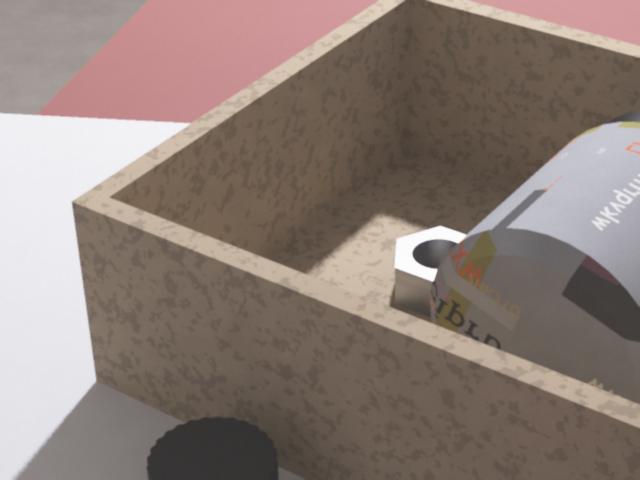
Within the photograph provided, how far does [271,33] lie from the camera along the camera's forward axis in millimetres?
778

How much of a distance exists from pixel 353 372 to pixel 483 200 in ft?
0.618

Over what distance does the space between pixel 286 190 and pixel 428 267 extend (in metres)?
0.062

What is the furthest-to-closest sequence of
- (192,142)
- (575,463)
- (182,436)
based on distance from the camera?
(192,142) > (182,436) > (575,463)

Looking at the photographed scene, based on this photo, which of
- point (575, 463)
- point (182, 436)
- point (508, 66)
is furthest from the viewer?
point (508, 66)

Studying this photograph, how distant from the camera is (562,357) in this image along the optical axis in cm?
47.5

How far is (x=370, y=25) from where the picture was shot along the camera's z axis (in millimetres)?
610

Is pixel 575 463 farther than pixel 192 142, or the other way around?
pixel 192 142

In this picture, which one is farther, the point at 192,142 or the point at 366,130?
the point at 366,130

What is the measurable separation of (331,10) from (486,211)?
0.696 ft

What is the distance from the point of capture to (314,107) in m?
0.595

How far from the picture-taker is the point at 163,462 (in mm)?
470

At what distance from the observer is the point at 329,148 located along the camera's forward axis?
613 mm

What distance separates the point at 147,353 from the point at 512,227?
0.134 metres

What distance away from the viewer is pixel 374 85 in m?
0.627

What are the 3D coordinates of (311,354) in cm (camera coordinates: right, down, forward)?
(-0.3, 3.5, 47.0)

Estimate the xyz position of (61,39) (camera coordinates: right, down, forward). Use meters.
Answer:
(-0.477, -0.370, 2.859)

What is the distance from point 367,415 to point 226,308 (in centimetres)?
5.6

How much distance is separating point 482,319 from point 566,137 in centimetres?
15.2

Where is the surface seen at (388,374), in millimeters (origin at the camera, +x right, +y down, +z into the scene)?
(20, 39, 454)

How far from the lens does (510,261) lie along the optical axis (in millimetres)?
469

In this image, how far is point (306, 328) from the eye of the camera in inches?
18.34
